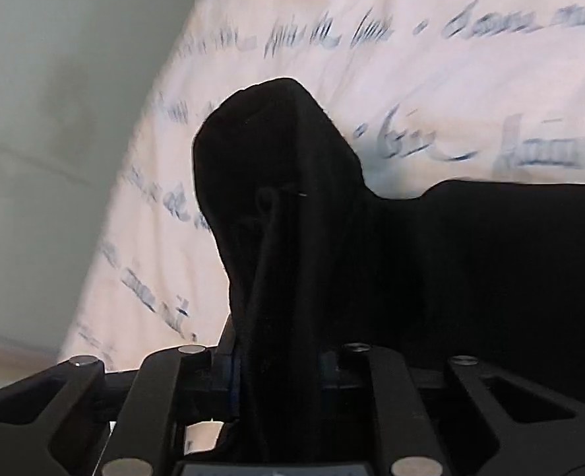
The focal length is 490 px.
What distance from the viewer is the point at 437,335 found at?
0.17 m

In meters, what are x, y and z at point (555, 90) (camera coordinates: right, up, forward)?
(0.114, 0.062, 0.184)

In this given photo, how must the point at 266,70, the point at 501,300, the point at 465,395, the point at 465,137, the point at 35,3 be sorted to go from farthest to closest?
the point at 35,3, the point at 266,70, the point at 465,137, the point at 501,300, the point at 465,395

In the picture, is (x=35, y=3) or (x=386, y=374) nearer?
(x=386, y=374)

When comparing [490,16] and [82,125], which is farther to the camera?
[82,125]

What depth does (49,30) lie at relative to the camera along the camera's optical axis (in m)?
0.63

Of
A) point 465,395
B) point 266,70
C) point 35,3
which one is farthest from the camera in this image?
point 35,3

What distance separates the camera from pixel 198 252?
325 millimetres

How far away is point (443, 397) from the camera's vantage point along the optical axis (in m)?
0.09

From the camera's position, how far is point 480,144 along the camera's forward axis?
0.21 meters

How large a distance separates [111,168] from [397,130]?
59.7cm

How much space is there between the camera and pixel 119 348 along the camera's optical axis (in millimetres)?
368

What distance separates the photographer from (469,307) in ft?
0.53

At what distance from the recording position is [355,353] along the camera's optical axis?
9.8 cm

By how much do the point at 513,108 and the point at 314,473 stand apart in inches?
7.49

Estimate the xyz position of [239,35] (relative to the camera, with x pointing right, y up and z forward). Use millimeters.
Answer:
(-44, 166, 383)

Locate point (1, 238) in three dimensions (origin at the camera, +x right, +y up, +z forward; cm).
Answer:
(-43.5, -0.4, 65.0)

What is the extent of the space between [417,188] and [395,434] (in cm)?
17.5

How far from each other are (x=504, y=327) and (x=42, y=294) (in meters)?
0.72

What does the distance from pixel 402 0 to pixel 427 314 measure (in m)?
0.19

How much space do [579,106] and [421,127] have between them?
3.21 inches

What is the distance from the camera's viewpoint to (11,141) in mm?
635

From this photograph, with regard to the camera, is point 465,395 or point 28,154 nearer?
point 465,395
